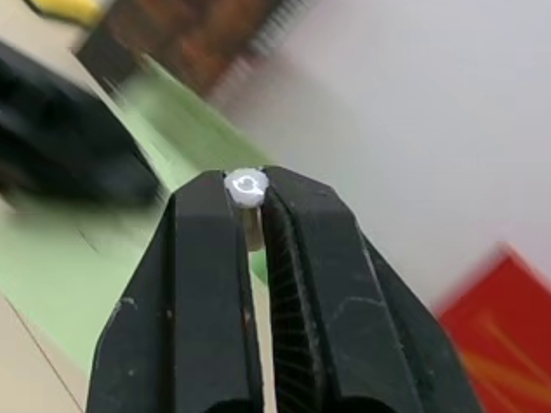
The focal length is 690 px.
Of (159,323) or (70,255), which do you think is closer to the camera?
(159,323)

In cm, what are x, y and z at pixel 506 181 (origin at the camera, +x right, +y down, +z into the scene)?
(21.4, -2.6, 67.8)

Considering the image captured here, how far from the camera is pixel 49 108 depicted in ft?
0.457

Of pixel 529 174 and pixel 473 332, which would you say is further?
pixel 529 174

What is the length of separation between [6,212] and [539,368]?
0.482 meters

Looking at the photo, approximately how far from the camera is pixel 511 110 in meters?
0.675

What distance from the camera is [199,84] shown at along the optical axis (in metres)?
0.668

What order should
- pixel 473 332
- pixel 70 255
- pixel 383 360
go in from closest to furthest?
1. pixel 383 360
2. pixel 70 255
3. pixel 473 332

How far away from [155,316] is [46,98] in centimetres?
8.5

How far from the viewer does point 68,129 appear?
14.1 centimetres

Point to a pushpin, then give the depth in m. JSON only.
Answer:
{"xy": [244, 183], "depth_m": 0.095}

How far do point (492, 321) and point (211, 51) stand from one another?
0.347 metres

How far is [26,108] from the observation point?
0.448ft

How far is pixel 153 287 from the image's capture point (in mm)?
72

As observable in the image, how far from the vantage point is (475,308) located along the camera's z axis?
21.82 inches

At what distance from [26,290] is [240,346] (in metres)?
0.087

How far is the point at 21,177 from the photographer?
0.139 meters

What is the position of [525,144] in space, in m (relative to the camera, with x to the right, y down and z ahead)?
(0.231, -0.059, 0.671)
